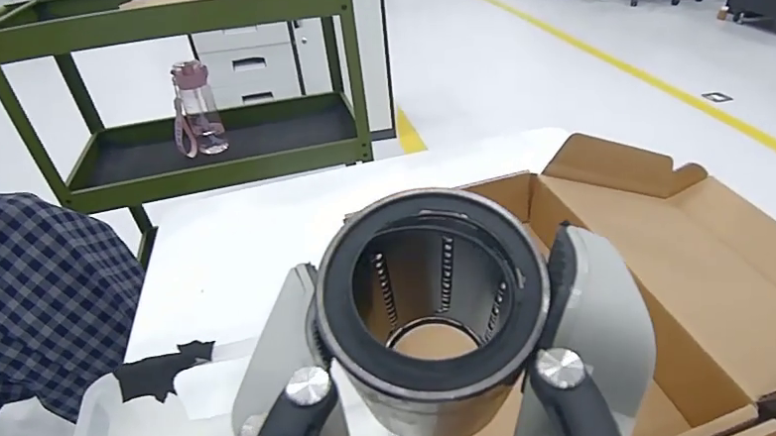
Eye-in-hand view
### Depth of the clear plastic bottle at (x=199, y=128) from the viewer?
112.2 centimeters

